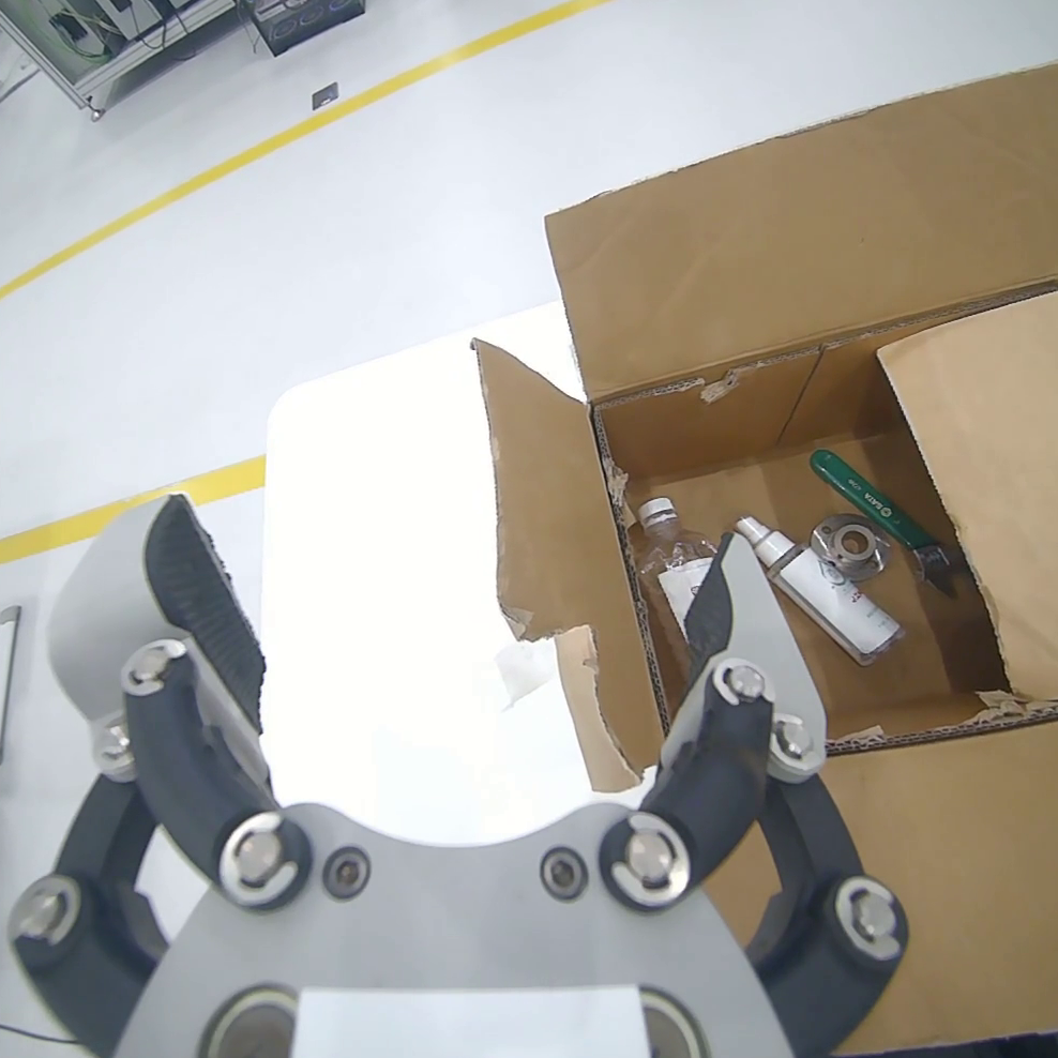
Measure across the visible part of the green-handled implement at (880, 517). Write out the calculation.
Physical size ≈ 13.6 cm
Endpoints: (810, 463), (954, 575)
Size in the image = √((954 − 810)² + (575 − 463)²) = 182 px
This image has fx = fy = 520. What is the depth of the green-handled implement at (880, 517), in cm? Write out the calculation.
Depth = focal length × physical size ÷ size in the image = 520 × 13.6 ÷ 182 = 38.9 cm
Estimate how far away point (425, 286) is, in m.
1.482
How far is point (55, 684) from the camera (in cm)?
146.1
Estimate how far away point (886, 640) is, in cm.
36.0
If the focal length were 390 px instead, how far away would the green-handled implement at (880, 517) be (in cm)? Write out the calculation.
Depth = focal length × physical size ÷ size in the image = 390 × 13.6 ÷ 182 = 29.1 cm
